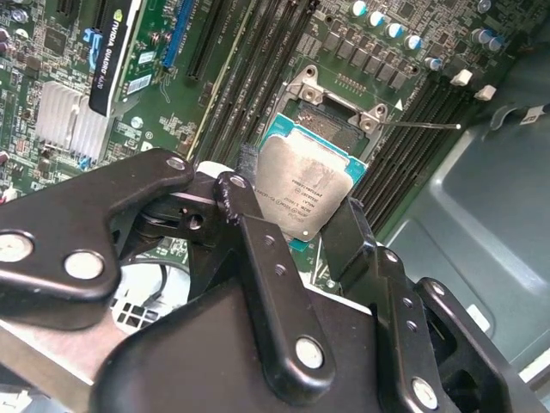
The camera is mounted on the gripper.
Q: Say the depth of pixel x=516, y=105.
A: approx. 0.213 m
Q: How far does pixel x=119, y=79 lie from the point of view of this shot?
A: approx. 0.160 m
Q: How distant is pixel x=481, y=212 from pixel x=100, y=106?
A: approx. 0.224 m
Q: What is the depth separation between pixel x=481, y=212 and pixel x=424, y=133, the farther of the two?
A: approx. 0.036 m
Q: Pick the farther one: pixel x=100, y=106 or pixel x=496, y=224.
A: pixel x=496, y=224
